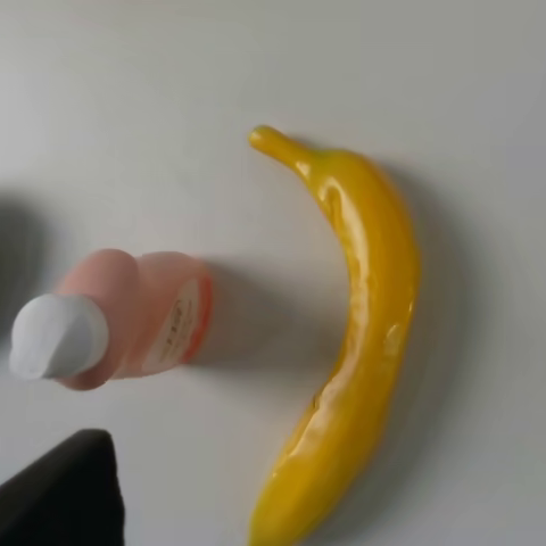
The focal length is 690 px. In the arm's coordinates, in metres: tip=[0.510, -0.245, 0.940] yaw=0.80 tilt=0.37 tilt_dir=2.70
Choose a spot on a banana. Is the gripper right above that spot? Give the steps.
Banana: at (367, 306)
Going straight down, the gripper lands at: (407, 322)
Offset right in the picture ≈ -0.017 m
Offset up in the picture ≈ 0.007 m
Picture right, in the arm's axes = (cos(yaw), sin(yaw)) = (cos(0.80), sin(0.80)) = (0.697, 0.717)
Picture up, in the arm's axes = (-sin(yaw), cos(yaw)) = (-0.717, 0.697)
Move = offset right × picture right + offset up × picture up = -0.017 × (0.697, 0.717) + 0.007 × (-0.717, 0.697) = (-0.017, -0.007) m
New position = tip + move = (0.510, -0.245) + (-0.017, -0.007) = (0.493, -0.252) m
Length of the move = √((-0.017)² + (-0.007)²) = 0.018 m
Lined up (within 0.02 m)? 0.018 < 0.02, so yes
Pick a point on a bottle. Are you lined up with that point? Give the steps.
Bottle: at (123, 317)
Going straight down, the gripper lands at: (407, 322)
Offset right in the picture ≈ -0.099 m
Offset up in the picture ≈ 0.009 m
Picture right, in the arm's axes = (cos(yaw), sin(yaw)) = (cos(0.80), sin(0.80)) = (0.697, 0.717)
Picture up, in the arm's axes = (-sin(yaw), cos(yaw)) = (-0.717, 0.697)
Move = offset right × picture right + offset up × picture up = -0.099 × (0.697, 0.717) + 0.009 × (-0.717, 0.697) = (-0.075, -0.065) m
New position = tip + move = (0.510, -0.245) + (-0.075, -0.065) = (0.435, -0.310) m
Length of the move = √((-0.075)² + (-0.065)²) = 0.099 m
Lined up (within 0.02 m)? 0.099 ≥ 0.02, so no
